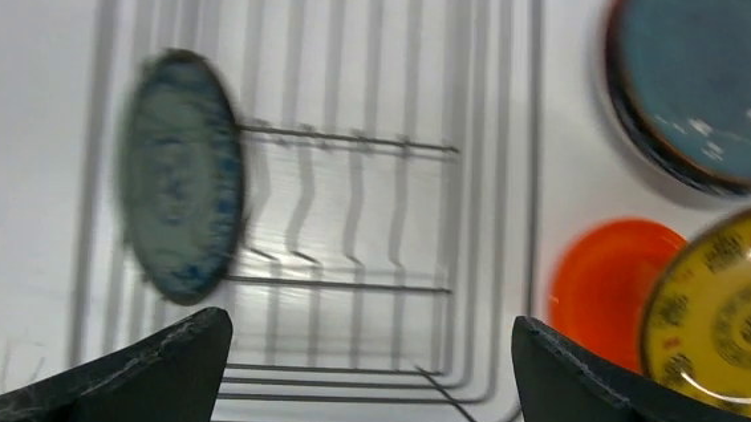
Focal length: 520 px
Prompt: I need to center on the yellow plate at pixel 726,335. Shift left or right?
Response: right

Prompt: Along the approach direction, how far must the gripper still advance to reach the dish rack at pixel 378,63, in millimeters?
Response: 312 mm

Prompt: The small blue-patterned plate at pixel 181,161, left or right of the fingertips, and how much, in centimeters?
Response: left: 12.2 cm

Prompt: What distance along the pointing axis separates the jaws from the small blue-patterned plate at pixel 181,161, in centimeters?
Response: 16.8 cm

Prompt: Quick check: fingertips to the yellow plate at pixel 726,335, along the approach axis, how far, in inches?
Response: 3.2 in

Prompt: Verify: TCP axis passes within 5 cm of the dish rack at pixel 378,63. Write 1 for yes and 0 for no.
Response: 0

